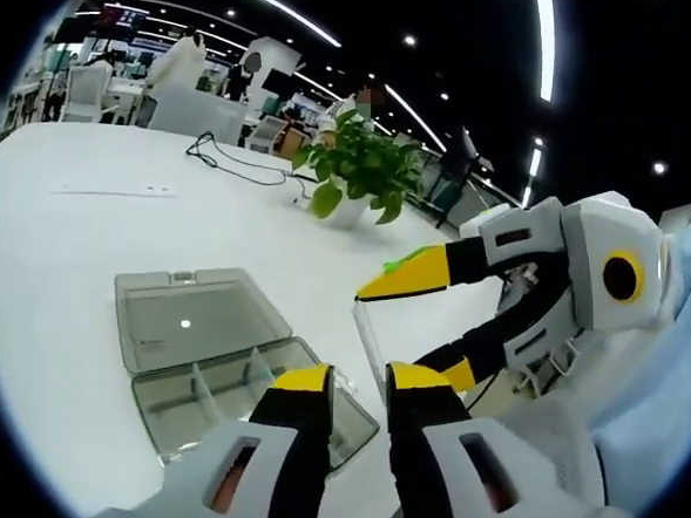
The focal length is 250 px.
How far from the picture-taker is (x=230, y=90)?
283.8 centimetres

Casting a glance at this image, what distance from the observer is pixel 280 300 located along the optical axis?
1.068 feet

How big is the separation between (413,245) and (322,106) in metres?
5.450

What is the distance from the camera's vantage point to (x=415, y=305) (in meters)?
0.510

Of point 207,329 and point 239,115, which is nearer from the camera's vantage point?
point 207,329

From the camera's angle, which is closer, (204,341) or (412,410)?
(412,410)

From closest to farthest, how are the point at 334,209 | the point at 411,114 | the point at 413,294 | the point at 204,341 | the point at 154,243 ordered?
the point at 413,294, the point at 204,341, the point at 154,243, the point at 334,209, the point at 411,114

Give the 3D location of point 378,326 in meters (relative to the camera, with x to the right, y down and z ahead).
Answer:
(0.052, 0.108, 0.385)

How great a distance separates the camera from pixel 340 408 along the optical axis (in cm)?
18.8

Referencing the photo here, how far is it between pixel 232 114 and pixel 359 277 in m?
1.006

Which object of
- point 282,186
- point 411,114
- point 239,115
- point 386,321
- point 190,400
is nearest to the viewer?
point 190,400

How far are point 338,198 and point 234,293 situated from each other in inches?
16.04

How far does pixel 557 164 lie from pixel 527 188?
125.3 centimetres

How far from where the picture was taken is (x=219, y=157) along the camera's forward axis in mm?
720

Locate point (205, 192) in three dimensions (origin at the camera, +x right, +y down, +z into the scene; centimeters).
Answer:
(-30.9, -14.4, 47.0)

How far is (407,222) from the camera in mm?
1334

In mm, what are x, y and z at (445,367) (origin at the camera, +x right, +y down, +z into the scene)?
(52, 57, 113)

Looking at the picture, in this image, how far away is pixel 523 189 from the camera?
4.300 meters

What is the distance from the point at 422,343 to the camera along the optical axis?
0.398 metres

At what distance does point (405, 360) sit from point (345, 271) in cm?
21.6

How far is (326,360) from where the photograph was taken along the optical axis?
27.5 cm

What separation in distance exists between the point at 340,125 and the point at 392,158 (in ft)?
0.598

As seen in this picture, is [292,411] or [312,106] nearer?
[292,411]
